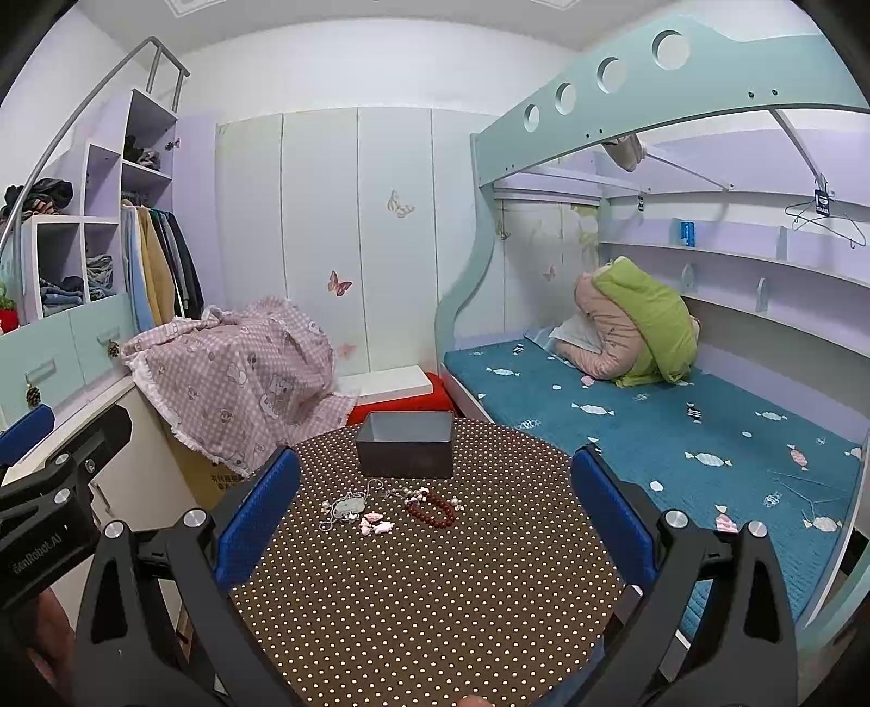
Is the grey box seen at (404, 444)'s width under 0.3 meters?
Yes.
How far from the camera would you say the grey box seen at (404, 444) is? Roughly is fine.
That's 0.47 meters.
